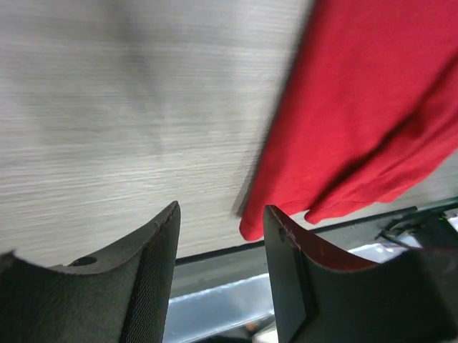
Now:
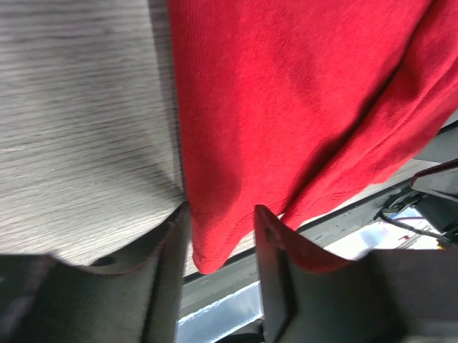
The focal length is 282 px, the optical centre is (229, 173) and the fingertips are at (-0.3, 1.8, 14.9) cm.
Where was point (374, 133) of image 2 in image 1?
[388, 158]
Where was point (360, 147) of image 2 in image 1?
[376, 167]
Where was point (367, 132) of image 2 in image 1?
[383, 156]
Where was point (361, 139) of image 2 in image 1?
[378, 161]
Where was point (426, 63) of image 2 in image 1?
[431, 116]
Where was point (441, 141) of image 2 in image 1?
[438, 176]
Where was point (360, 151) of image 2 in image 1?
[376, 170]
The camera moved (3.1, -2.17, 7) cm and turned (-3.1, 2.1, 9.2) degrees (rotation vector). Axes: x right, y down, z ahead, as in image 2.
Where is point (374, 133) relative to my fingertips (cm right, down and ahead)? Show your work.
Match in image 1: (388, 158)
Lens distortion: small
Without the rotation = (388, 158) rotated by (3.1, -2.1, -9.2) degrees = (370, 119)
Disparity in y = 119 - 133 = -14 px
Pixels from centre = 119 - 173 = -54 px
Depth = (focal length × move down - pixels from centre × move ahead) / disparity = (282 × (-2.17) - (-54) × 7) / (-14) = (-611.94 - (-378)) / (-14) = -233.94 / (-14) = 16.7 cm
Right of the camera = (x - centre x) × depth / focal length = (374 - 229) × 16.7 / 282 = 8.6 cm
Down from the camera = (y - centre y) × depth / focal length = (133 - 173) × 16.7 / 282 = -2.4 cm
From the fingertips = (right, down, depth) - fingertips = (8.6, -2.4, 16.7) - (-0.3, 1.8, 14.9) = (8.9, -4.2, 1.8) cm
Between the fingers? no
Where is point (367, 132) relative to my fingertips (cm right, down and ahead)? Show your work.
Match in image 1: (383, 156)
Lens distortion: small
Without the rotation = (383, 156) rotated by (3.1, -2.1, -9.2) degrees = (365, 118)
Disparity in y = 118 - 132 = -14 px
Pixels from centre = 118 - 173 = -55 px
Depth = (focal length × move down - pixels from centre × move ahead) / disparity = (282 × (-2.17) - (-55) × 7) / (-14) = (-611.94 - (-385)) / (-14) = -226.94 / (-14) = 16.2 cm
Right of the camera = (x - centre x) × depth / focal length = (367 - 229) × 16.2 / 282 = 7.9 cm
Down from the camera = (y - centre y) × depth / focal length = (132 - 173) × 16.2 / 282 = -2.4 cm
From the fingertips = (right, down, depth) - fingertips = (7.9, -2.4, 16.2) - (-0.3, 1.8, 14.9) = (8.2, -4.2, 1.3) cm
Between the fingers? no
